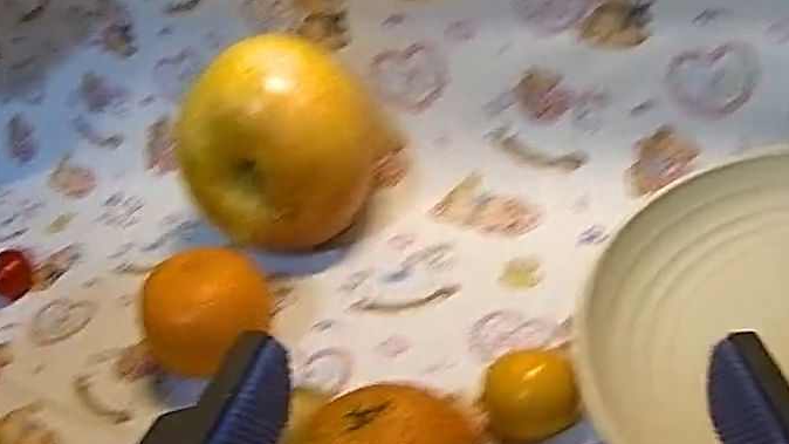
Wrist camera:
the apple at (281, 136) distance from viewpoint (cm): 27
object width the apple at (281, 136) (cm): 9
